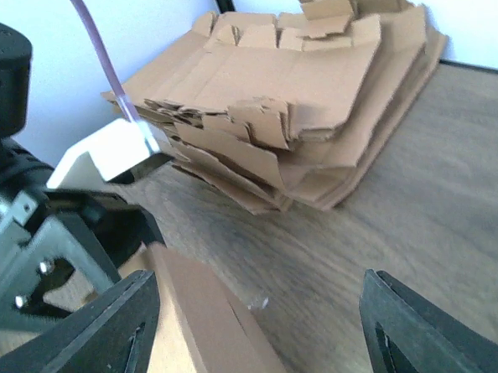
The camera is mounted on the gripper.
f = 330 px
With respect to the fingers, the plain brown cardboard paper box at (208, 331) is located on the left.
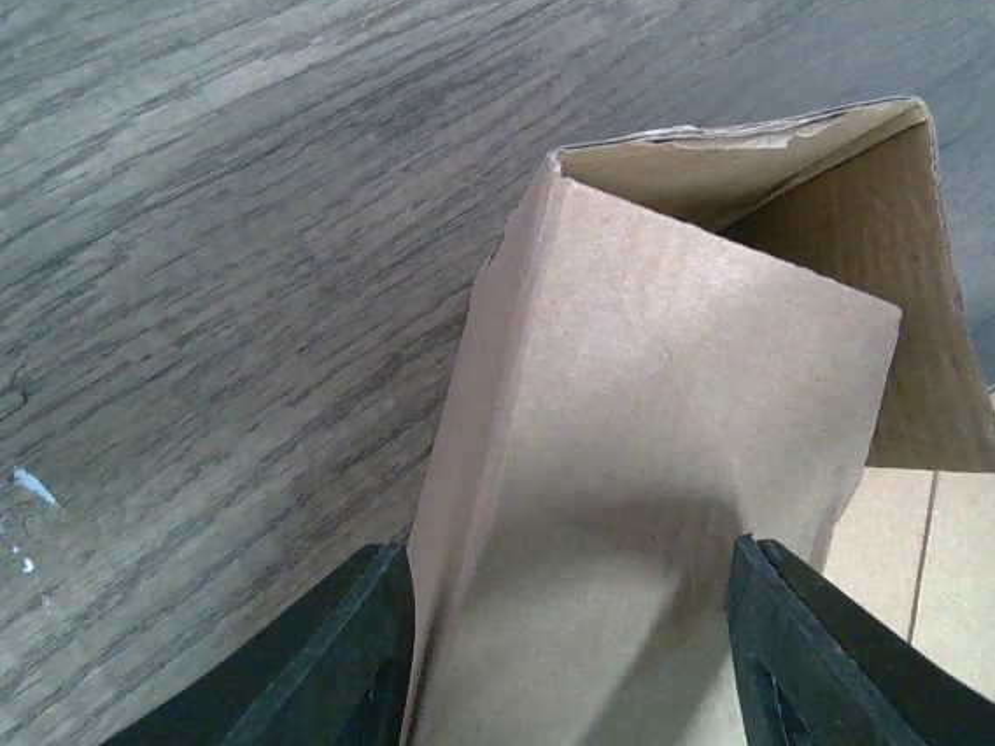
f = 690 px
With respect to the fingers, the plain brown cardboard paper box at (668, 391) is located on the right.
